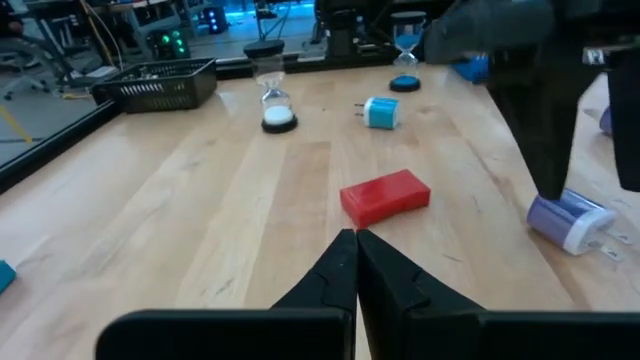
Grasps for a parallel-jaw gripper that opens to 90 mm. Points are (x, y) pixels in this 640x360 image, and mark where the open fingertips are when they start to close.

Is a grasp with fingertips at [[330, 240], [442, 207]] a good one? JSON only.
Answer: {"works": false, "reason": "slips"}

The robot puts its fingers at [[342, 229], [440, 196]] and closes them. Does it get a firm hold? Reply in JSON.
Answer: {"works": true}

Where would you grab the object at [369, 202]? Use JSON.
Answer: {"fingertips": [[332, 219], [432, 186]]}

